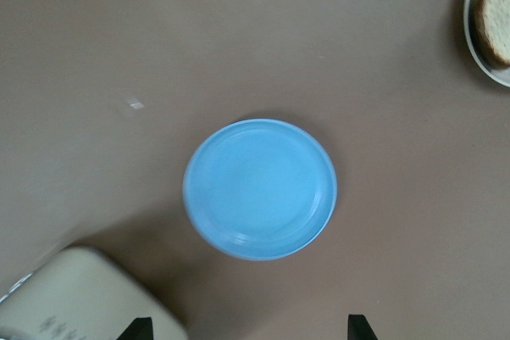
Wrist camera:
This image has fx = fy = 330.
Of the sandwich located at [507, 26] and the blue plate located at [260, 189], which do my fingertips lie closer to?
The blue plate
how far to the toaster located at [85, 323] from gripper tips in each direction
Give it in cm. No need to be exact. Write numbers in words.
Left twenty-one centimetres, then down ten centimetres, then forward twenty-one centimetres
